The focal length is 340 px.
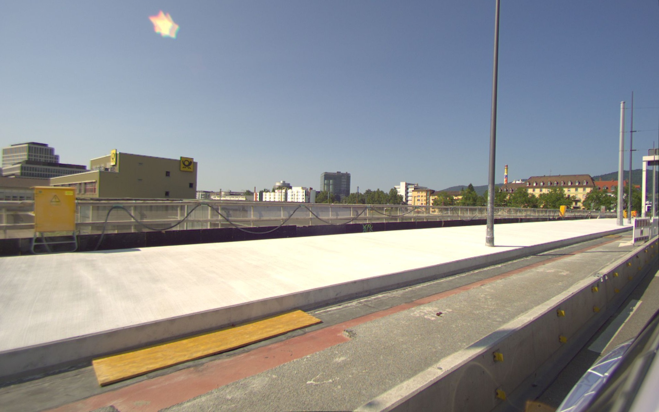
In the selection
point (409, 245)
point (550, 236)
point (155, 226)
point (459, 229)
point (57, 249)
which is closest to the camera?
point (57, 249)

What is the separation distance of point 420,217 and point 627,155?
21863 mm

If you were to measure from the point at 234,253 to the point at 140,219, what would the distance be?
3075mm

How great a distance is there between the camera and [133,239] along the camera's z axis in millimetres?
8933

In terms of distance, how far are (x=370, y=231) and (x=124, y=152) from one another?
8305cm

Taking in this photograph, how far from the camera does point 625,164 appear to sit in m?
27.1

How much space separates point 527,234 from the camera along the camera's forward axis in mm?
14899

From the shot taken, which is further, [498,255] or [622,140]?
[622,140]

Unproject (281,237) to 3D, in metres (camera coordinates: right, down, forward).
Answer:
(-1.41, 1.11, 11.03)

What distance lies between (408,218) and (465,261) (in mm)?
8577

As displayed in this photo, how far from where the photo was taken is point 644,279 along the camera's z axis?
681 cm

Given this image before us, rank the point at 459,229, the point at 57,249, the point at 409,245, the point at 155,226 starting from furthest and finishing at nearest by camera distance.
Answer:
1. the point at 459,229
2. the point at 409,245
3. the point at 155,226
4. the point at 57,249

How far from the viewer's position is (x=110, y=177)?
77715mm

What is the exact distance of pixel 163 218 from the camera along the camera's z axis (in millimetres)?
9460

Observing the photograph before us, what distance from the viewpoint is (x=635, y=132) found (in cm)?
3185

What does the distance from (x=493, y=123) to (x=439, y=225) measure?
858 cm

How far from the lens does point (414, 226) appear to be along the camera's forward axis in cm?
1718

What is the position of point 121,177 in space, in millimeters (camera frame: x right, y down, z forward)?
(-47416, -5459, 79421)

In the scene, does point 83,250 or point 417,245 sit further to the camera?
point 417,245

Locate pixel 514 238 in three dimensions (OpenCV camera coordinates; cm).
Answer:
(720, 135, 1296)

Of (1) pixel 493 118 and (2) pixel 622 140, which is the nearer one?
(1) pixel 493 118

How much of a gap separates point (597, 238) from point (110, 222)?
2057 cm

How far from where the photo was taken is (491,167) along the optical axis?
35.6ft
